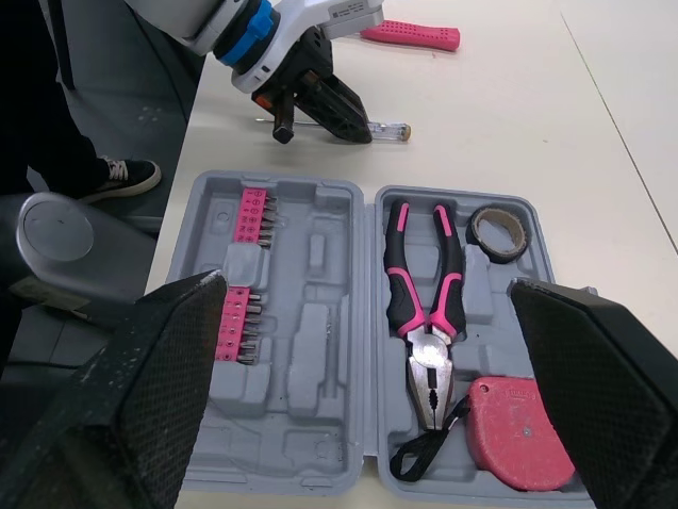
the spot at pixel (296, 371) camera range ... 9.1 in
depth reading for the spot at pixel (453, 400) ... 9.5 in
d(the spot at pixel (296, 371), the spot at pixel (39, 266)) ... 9.2 in
